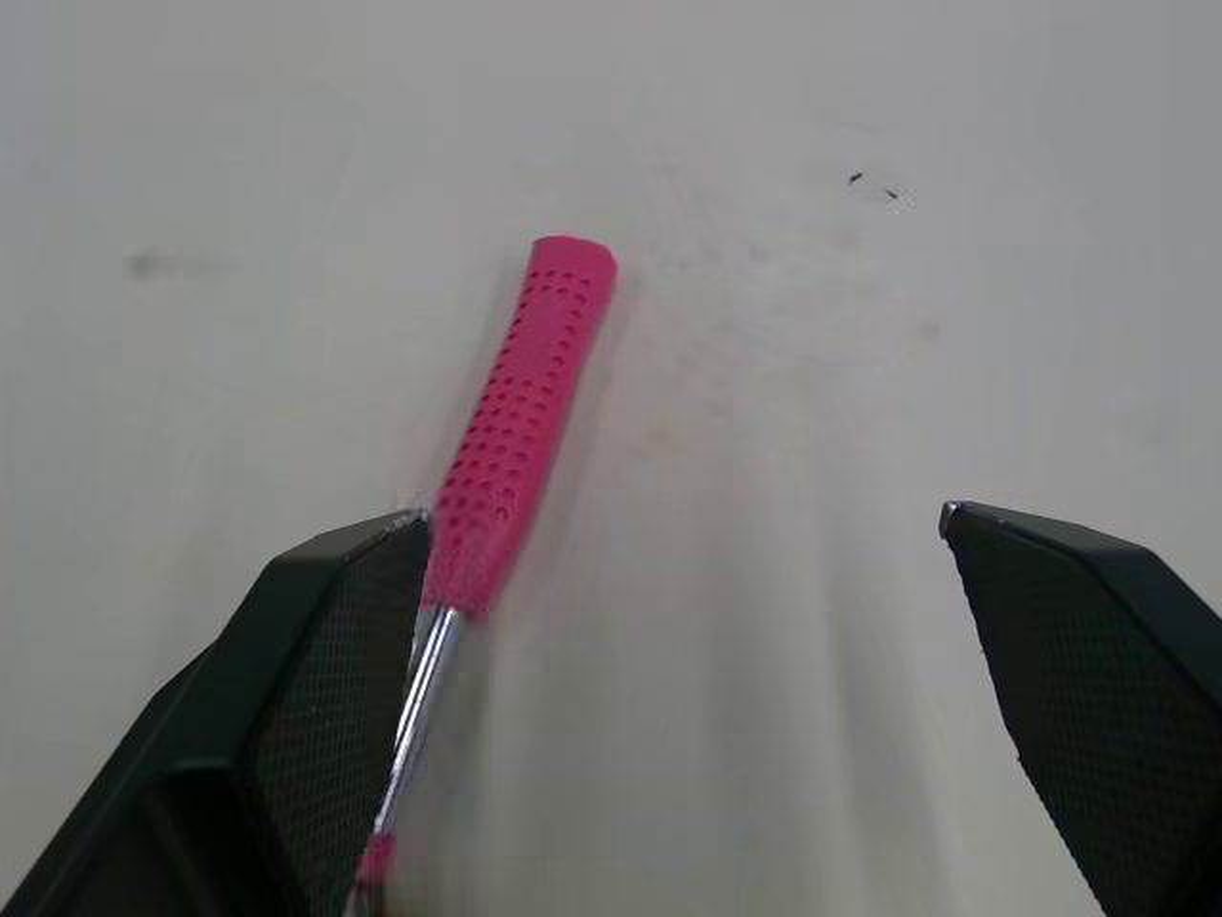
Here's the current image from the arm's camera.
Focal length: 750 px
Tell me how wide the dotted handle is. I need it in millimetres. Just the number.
20

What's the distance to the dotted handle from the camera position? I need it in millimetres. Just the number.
165

